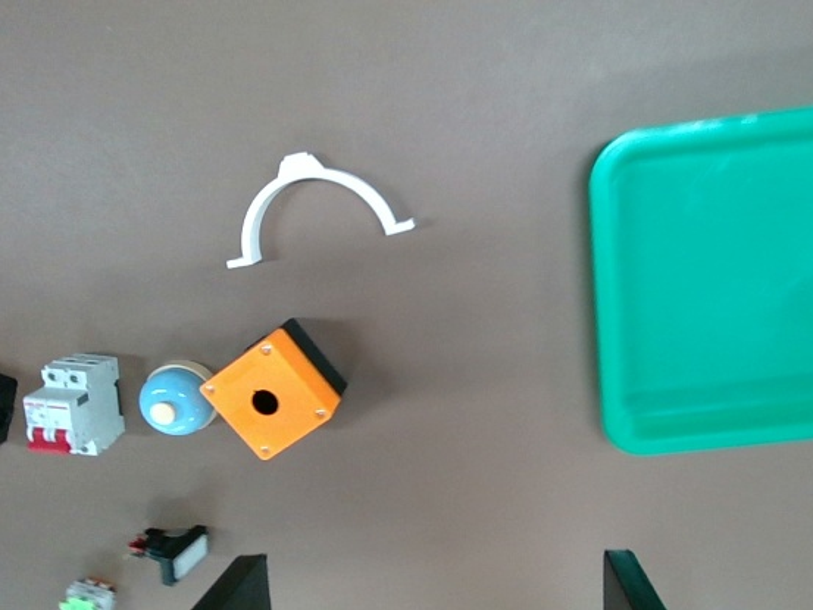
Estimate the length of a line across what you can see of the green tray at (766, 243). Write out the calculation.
Actual span ≈ 26.5 cm
Edges: (757, 114), (789, 439)
Apparent span = √((789 − 757)² + (439 − 114)²) = 327 px
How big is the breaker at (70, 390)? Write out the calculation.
Actual span ≈ 8.1 cm
Edges: (67, 357), (78, 453)
Apparent span = √((78 − 67)² + (453 − 357)²) = 97 px
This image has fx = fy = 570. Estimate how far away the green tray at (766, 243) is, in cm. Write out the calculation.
Depth = focal length × actual span ÷ apparent span = 570 × 26.5 ÷ 327 = 46.2 cm
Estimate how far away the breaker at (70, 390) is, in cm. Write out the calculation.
Depth = focal length × actual span ÷ apparent span = 570 × 8.1 ÷ 97 = 47.6 cm
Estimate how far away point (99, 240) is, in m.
0.462
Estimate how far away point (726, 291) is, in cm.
46.7
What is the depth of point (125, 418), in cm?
51.6
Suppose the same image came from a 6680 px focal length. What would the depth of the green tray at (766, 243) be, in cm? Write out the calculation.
Depth = focal length × actual span ÷ apparent span = 6680 × 26.5 ÷ 327 = 541.3 cm
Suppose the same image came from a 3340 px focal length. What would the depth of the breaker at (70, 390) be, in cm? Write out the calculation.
Depth = focal length × actual span ÷ apparent span = 3340 × 8.1 ÷ 97 = 278.9 cm
